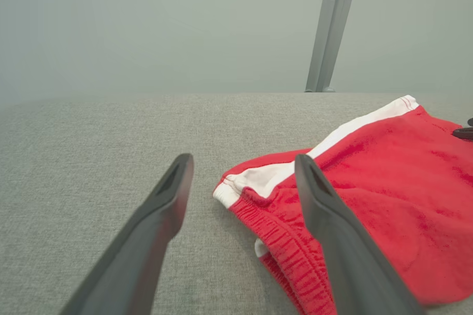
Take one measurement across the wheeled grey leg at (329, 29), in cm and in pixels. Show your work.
Actual size ≈ 6.4 cm
Edges: (317, 28), (343, 32)
Size in the image = √((343 − 317)² + (32 − 28)²) = 26 px
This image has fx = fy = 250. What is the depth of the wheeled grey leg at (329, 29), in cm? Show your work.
Distance from the camera = focal length × actual size / size in the image = 250 × 6.4 / 26 = 61.5 cm
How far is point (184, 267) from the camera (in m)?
0.159
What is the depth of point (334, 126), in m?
0.287
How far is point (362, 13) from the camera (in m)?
0.568
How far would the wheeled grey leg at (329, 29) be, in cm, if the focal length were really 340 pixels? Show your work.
Distance from the camera = focal length × actual size / size in the image = 340 × 6.4 / 26 = 83.7 cm
